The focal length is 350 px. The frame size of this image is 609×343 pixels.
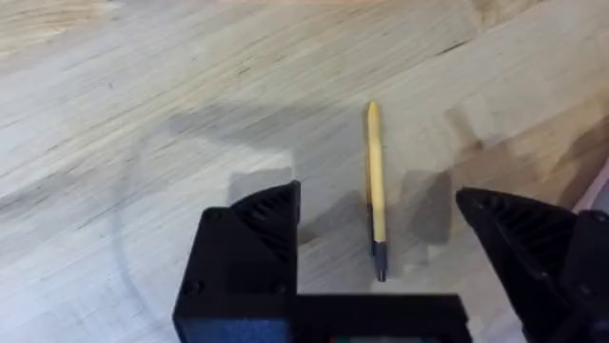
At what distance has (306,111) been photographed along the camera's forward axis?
11.05 inches

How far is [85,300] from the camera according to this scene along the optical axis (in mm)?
266

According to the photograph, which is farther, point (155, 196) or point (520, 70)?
point (520, 70)

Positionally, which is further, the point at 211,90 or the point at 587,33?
the point at 587,33

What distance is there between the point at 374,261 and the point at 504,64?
202 mm

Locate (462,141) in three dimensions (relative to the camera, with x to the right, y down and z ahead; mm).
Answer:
(137, -29, 295)

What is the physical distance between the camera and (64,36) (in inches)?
10.25

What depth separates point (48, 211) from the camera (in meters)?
0.261

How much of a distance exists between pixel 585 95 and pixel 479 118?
0.102 meters

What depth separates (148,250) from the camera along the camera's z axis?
0.270 metres

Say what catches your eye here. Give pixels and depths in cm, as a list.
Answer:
- worktop (115, 114): 26.5 cm
- yellow pen (376, 186): 28.2 cm

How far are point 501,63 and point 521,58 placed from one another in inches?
0.75

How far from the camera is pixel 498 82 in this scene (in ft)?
0.975

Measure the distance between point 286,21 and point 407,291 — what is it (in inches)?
9.58

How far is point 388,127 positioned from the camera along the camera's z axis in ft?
0.945

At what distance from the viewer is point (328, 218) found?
0.284 m

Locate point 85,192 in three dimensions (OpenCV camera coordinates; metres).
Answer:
(-0.165, 0.014, 0.264)
